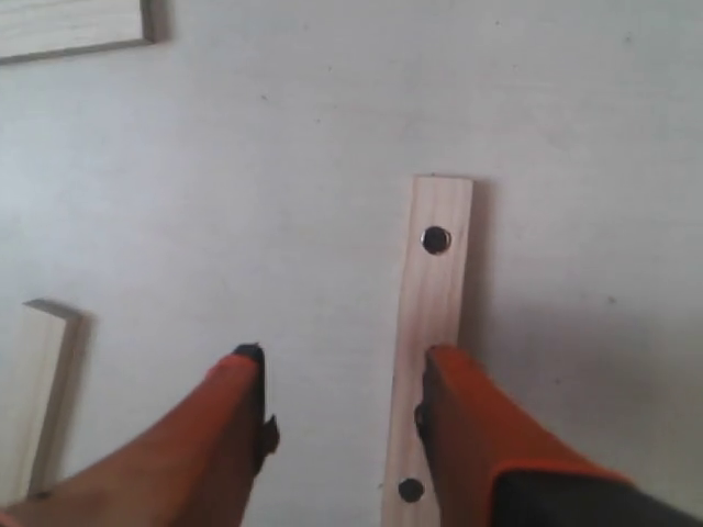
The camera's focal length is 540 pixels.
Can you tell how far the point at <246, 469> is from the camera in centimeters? approx. 10.0 cm
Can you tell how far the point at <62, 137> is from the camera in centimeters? approx. 17.8 cm
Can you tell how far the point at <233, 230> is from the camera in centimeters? approx. 17.0 cm
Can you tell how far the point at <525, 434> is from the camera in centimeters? approx. 8.2 cm
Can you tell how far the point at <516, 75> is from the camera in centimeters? approx. 15.1 cm
